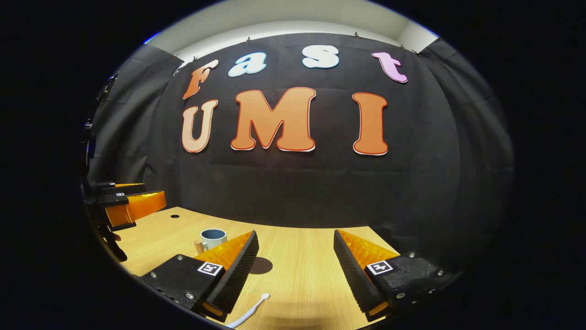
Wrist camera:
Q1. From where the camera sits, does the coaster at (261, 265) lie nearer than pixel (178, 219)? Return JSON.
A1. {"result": true}

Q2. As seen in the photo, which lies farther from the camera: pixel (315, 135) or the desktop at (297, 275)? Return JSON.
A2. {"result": "pixel (315, 135)"}

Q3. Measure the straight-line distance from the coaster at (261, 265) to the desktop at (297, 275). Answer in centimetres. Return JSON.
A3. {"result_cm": 11.4}

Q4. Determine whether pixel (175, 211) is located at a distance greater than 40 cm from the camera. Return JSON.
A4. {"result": true}

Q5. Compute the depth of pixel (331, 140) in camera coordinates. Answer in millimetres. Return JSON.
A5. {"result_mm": 527}

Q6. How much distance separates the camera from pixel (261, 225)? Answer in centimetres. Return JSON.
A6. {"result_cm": 65.1}

